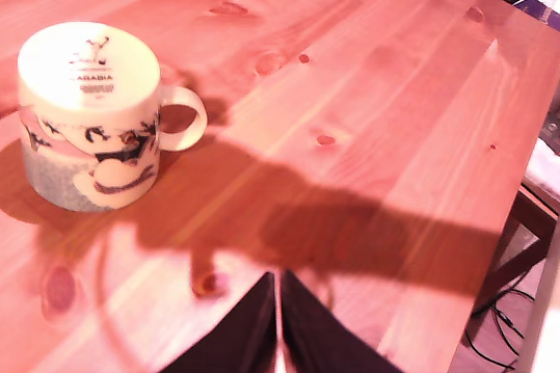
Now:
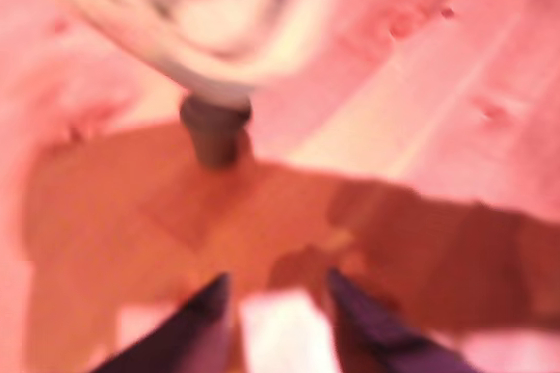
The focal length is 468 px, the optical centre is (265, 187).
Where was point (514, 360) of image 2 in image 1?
hidden
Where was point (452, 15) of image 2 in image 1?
[307, 60]
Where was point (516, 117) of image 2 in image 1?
[341, 146]
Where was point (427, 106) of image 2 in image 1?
[275, 131]
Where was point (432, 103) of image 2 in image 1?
[280, 129]
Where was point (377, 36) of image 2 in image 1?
[244, 71]
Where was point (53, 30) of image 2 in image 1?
out of view
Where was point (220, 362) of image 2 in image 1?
on the gripper
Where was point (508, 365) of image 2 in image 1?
hidden
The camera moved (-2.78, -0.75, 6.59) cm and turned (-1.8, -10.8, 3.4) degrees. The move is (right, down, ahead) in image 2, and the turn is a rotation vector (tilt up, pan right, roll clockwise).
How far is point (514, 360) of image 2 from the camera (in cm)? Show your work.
Same point in image 1: hidden, so can't triangulate
Depth by eye ≈ 20.7 cm
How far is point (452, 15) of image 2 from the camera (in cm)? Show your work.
Same point in image 1: (307, 60)
Lens distortion: small
Without the rotation = (307, 60) rotated by (1.8, 10.8, -3.4) degrees = (391, 34)
Shift in x = 391 - 452 = -61 px
Pixels from centre = 391 - 265 = 126 px
Depth = (focal length × move right - pixels from centre × move ahead) / shift = (468 × (-2.78) - 126 × 6.59) / (-61) = (-1301.04 - 830.34) / (-61) = -2131.38 / (-61) = 34.9 cm
